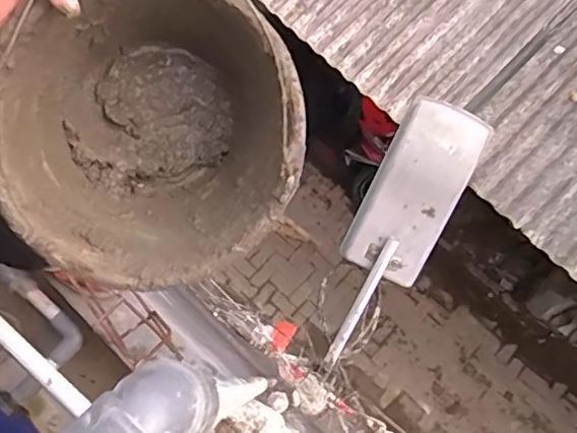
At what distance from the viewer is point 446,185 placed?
2.988 feet

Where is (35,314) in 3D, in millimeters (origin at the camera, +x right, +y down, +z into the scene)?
(-427, 165, 982)

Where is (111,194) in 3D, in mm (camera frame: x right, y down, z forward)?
(-174, -21, 573)

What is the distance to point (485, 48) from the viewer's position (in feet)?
6.083

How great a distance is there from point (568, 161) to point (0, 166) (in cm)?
166.7

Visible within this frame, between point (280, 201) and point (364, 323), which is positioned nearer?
point (280, 201)

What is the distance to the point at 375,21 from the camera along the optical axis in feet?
6.279

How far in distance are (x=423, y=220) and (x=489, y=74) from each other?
1048 mm

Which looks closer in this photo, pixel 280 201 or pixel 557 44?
pixel 280 201

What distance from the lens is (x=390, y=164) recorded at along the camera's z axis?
93.1cm

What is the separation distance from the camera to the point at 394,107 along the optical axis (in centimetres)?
182.3

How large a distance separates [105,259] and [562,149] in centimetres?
159.8

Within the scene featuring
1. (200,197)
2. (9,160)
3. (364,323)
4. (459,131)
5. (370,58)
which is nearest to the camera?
(9,160)

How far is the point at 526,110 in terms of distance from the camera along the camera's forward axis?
69.67 inches

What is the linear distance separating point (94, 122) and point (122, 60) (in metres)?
0.068

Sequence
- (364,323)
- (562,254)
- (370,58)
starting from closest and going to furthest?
1. (364,323)
2. (562,254)
3. (370,58)

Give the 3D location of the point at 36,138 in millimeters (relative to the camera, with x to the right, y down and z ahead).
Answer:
(-219, -67, 505)

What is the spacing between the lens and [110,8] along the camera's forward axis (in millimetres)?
481

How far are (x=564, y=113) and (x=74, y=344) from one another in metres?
1.516

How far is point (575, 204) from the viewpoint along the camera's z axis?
5.594 ft

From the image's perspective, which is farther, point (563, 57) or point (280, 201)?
point (563, 57)

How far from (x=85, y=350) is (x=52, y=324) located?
0.236 feet

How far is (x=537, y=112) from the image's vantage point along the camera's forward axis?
5.774ft
